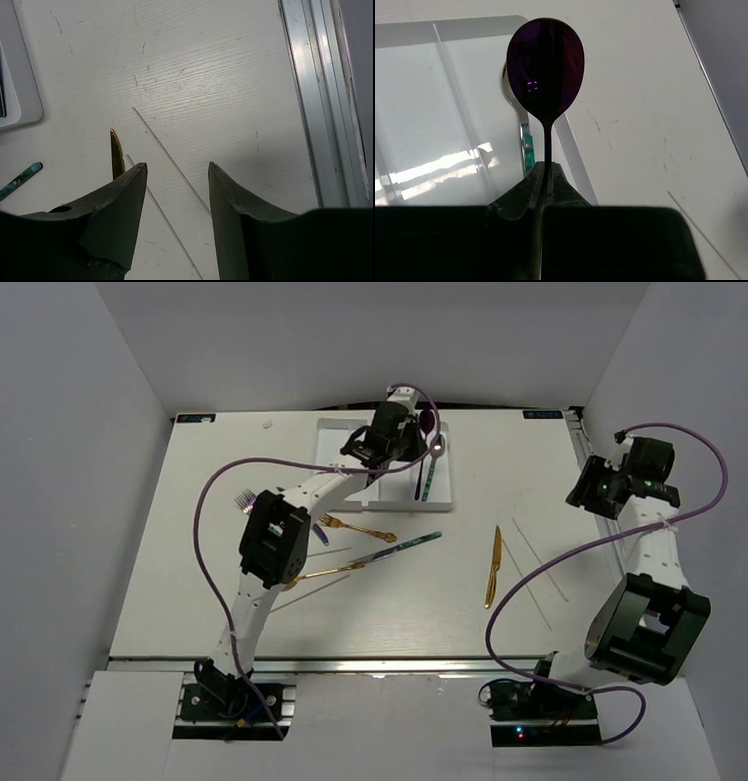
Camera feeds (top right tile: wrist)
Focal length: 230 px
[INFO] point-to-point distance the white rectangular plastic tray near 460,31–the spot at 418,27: 4.2 cm
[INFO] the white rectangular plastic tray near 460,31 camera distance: 25.1 cm
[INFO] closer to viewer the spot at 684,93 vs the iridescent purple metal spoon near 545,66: the iridescent purple metal spoon near 545,66
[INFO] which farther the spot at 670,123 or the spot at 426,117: the spot at 670,123
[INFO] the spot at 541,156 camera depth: 27.3 cm
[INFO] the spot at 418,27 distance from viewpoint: 22.3 cm
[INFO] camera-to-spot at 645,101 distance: 36.7 cm
